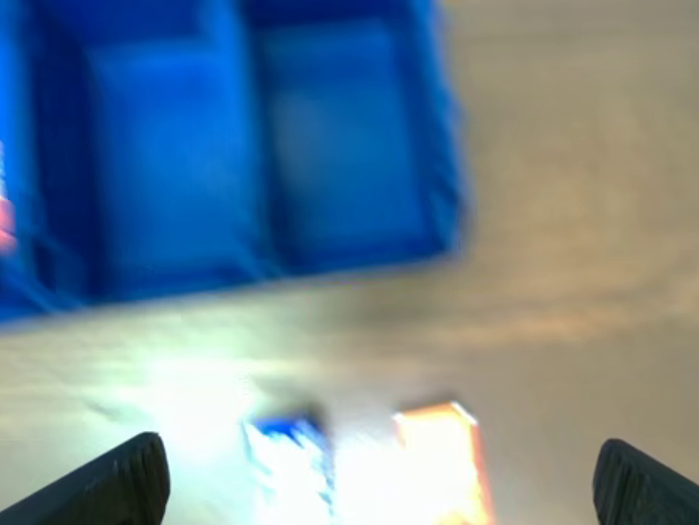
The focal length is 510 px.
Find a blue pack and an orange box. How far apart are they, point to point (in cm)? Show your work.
Blue pack: pixel (297, 478), depth: about 26.6 cm
Orange box: pixel (445, 460), depth: about 29.1 cm
Gap in the image plane: about 8.2 cm
Depth gap = 29.1 - 26.6 = 2.5 cm
Total distance = sqrt(gap in the image plane^2 + depth gap^2) = sqrt(8.2^2 + 2.5^2) = 8.6 cm
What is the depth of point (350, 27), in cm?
30.8
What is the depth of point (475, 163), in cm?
31.8
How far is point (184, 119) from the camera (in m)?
0.300
